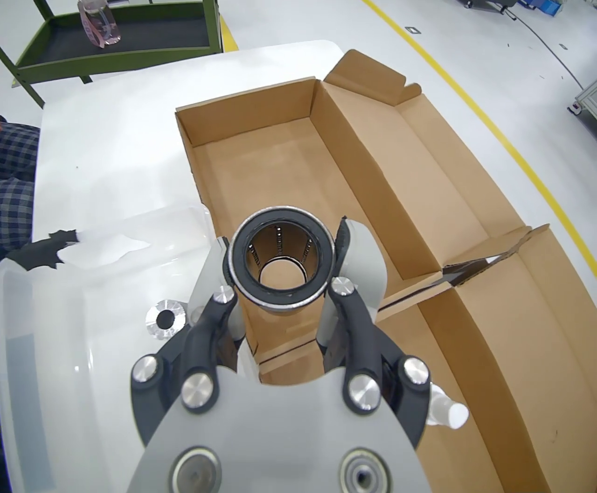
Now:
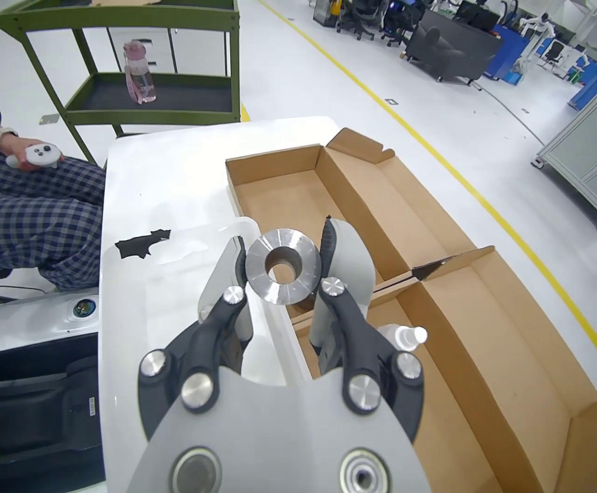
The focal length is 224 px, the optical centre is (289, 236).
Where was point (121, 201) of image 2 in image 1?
[55, 178]
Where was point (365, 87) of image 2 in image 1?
[380, 12]
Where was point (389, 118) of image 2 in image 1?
[409, 51]
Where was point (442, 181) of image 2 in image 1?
[469, 129]
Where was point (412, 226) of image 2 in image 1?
[443, 197]
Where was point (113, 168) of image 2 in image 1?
[46, 134]
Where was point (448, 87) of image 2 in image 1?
[478, 14]
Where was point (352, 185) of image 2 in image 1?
[361, 139]
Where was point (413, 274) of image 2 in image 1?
[444, 276]
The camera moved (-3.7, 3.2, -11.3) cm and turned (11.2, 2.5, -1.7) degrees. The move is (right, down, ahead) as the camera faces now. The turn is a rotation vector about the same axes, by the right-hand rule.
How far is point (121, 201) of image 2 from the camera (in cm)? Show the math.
In image 1: (55, 178)
Lens distortion: too large to triangulate
Estimated depth ≈ 42.8 cm
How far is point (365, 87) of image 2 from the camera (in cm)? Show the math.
In image 1: (380, 12)
Lens distortion: too large to triangulate
Estimated depth ≈ 229.0 cm
